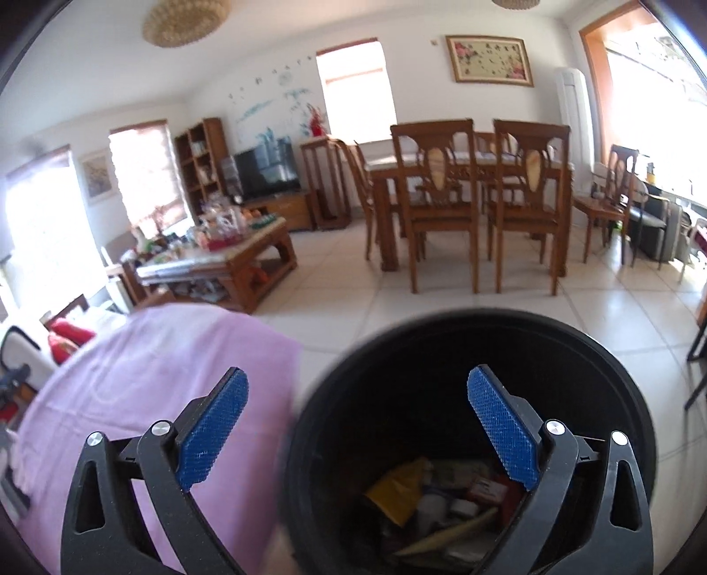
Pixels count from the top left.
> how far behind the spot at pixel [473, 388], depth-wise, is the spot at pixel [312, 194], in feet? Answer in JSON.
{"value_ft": 9.8}
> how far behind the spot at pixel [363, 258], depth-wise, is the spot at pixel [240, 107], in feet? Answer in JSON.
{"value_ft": 2.6}
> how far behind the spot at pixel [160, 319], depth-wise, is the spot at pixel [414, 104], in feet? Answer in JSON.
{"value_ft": 7.5}
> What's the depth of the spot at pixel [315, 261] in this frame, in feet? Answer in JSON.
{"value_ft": 8.0}
